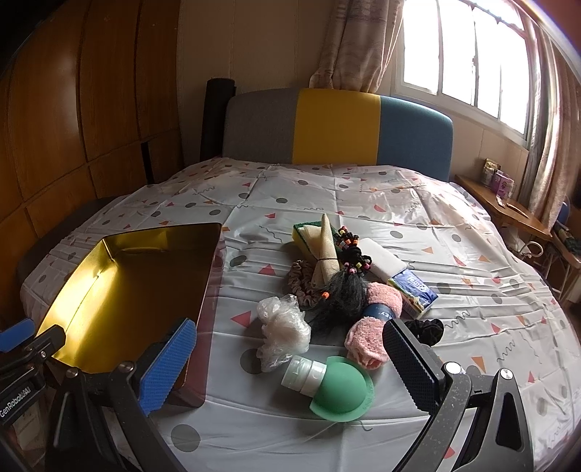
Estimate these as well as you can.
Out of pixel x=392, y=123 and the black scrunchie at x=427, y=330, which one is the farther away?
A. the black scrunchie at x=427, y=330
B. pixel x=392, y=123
B
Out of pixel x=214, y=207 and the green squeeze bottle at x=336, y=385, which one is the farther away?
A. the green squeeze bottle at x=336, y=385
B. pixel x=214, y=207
B
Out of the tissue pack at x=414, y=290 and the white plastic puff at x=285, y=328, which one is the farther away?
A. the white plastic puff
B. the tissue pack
B
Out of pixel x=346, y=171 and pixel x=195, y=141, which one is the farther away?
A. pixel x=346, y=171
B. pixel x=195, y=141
B
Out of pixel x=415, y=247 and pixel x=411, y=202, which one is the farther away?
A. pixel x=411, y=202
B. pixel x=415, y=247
A
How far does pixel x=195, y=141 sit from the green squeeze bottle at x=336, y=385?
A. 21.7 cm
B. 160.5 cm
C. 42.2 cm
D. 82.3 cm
B
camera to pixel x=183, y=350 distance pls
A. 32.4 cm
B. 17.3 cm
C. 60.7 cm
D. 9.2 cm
D
